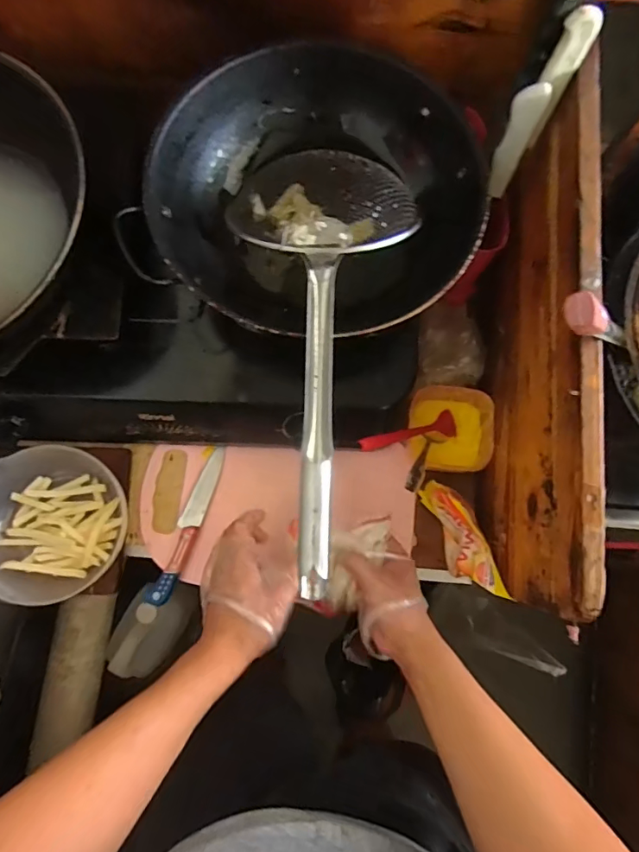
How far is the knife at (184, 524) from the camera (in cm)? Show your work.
Edges: (223, 450), (151, 607)
Physical size across the view: about 21.3 cm
Size in pixels = sqrt((223 - 151)^2 + (607 - 450)^2) = 173 px
Focal length: about 490 px
Depth = focal length * physical size / size in pixels = 490 * 21.3 / 173 = 60.3 cm
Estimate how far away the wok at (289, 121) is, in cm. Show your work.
Edges: (141, 188), (487, 188)
Physical size across the view: about 35.8 cm
Size in pixels = 487 - 141 = 346 px
Depth = focal length * physical size / size in pixels = 490 * 35.8 / 346 = 50.7 cm
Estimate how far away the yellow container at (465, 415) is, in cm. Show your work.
Edges: (451, 386), (451, 473)
Physical size across the view: about 10.7 cm
Size in pixels = 473 - 386 = 87 px
Depth = focal length * physical size / size in pixels = 490 * 10.7 / 87 = 60.3 cm
